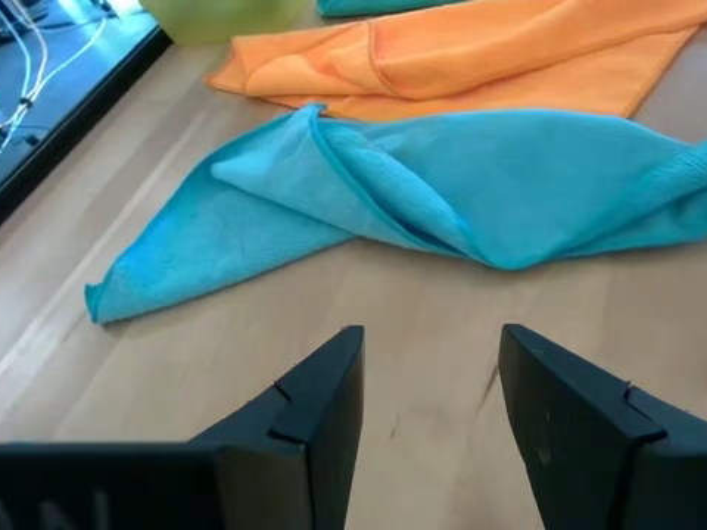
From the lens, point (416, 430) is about 21.4cm away.
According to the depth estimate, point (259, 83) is 42.3cm from the camera.
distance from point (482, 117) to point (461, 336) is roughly 13.2cm
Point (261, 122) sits 42.0cm from the camera.
